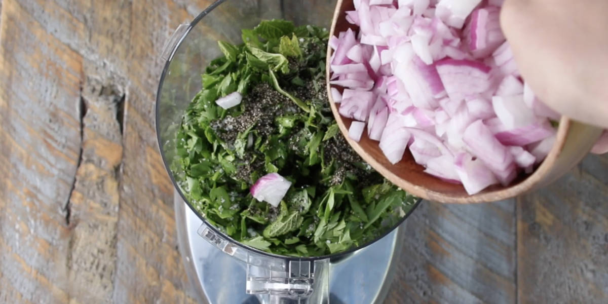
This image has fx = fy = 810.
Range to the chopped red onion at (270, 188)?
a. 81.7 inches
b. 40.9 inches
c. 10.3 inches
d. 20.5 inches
d

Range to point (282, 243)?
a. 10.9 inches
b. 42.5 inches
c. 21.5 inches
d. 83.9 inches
c

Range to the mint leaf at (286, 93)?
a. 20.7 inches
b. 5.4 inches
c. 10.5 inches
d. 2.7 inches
a

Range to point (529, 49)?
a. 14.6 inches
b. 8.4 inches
a

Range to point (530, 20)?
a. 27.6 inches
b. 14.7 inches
b

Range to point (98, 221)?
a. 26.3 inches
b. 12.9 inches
a

